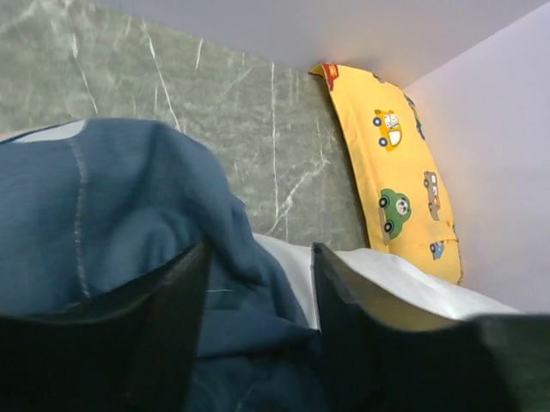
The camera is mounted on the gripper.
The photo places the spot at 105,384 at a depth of 6.2 centimeters.
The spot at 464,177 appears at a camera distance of 74.5 centimeters.
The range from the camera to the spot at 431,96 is 79.2 centimeters.
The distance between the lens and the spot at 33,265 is 15.8 centimeters.
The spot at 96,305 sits 7.7 centimeters from the camera.
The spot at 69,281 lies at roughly 16.4 centimeters from the camera.
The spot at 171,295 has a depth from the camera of 9.3 centimeters.
